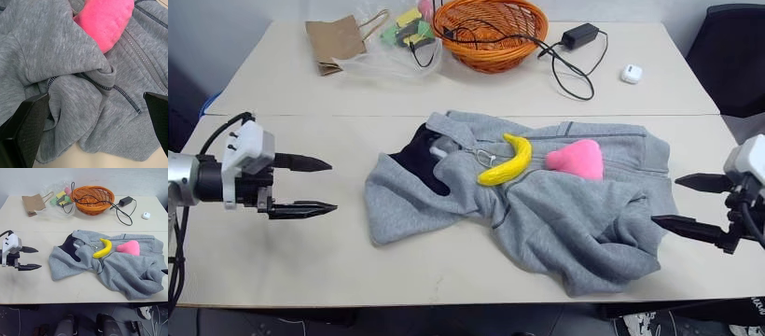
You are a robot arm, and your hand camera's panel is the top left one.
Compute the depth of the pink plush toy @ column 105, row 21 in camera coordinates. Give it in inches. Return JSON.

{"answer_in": 6.5}

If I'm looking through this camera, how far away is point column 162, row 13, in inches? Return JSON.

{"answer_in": 8.5}

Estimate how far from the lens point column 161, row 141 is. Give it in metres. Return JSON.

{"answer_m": 0.080}

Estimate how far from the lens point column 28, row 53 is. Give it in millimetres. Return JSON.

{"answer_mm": 147}

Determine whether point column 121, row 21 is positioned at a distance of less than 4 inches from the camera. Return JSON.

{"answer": false}

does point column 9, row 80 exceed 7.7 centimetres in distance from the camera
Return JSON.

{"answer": true}

